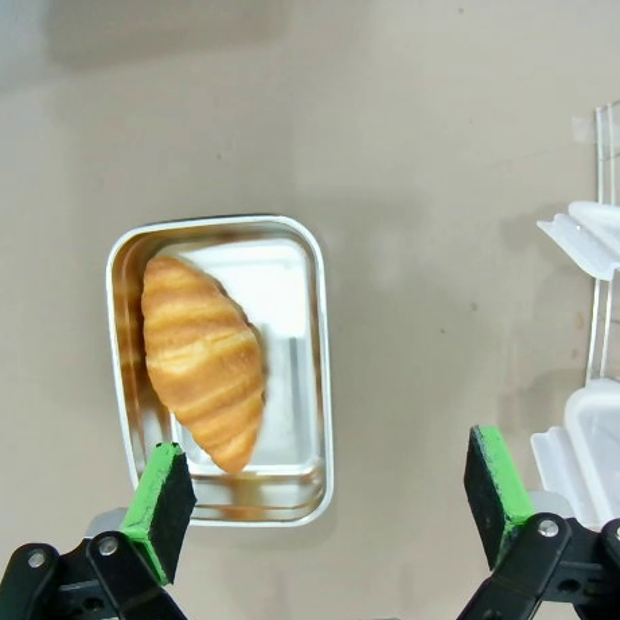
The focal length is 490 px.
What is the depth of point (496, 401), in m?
0.319
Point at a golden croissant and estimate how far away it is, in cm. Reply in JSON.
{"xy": [203, 353], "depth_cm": 27.7}
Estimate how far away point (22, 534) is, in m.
0.367
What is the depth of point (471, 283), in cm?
30.7
